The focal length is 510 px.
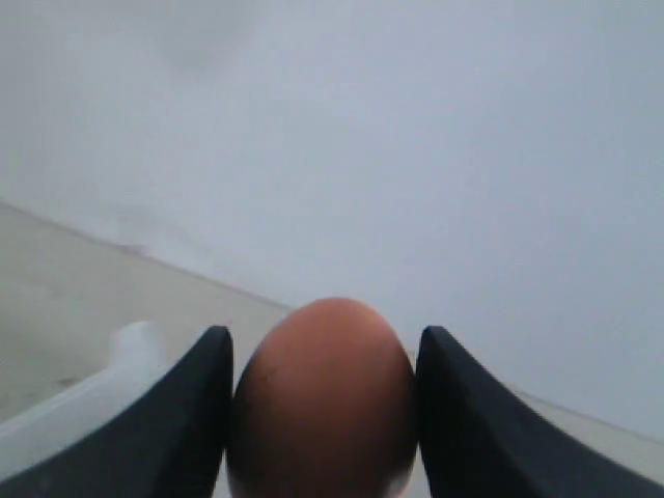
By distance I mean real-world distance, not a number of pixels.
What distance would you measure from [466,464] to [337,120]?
0.848ft

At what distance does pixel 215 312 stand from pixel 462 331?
208 mm

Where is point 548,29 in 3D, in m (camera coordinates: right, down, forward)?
(0.112, -0.102, 0.265)

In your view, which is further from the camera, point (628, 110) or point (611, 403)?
point (611, 403)

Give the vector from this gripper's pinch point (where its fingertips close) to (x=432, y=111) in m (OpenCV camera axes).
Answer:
(0.061, -0.101, 0.186)

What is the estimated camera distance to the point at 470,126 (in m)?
0.31

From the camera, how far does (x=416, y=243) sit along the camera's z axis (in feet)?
1.24

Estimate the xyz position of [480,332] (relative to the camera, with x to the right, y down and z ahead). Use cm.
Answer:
(12.7, 8.9, 43.2)

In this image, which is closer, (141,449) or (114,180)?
(141,449)

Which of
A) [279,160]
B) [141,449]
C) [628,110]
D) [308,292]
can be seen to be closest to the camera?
[141,449]

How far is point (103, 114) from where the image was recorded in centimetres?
35.0

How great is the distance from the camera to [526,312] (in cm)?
40.8

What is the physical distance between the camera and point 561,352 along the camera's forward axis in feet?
1.42

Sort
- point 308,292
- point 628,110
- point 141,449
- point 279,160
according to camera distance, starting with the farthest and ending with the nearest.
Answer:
point 308,292, point 279,160, point 628,110, point 141,449

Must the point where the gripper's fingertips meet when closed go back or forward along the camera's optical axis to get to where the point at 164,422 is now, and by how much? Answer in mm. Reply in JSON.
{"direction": "back", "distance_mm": 43}

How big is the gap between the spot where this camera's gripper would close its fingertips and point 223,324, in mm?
315

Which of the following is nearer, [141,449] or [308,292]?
[141,449]

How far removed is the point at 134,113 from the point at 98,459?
0.32 metres

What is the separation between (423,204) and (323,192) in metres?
0.07

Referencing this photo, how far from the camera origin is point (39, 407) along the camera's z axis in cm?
31.6

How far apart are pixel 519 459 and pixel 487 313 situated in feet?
1.19

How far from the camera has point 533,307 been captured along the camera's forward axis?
402 mm

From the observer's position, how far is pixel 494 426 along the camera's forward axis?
0.256ft

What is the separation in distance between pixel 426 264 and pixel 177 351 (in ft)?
0.66

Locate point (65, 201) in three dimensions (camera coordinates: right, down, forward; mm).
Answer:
(-209, -20, 408)

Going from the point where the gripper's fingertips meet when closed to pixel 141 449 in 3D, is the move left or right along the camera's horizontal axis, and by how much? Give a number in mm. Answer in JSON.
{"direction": "left", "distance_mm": 25}

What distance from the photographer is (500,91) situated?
0.956 ft
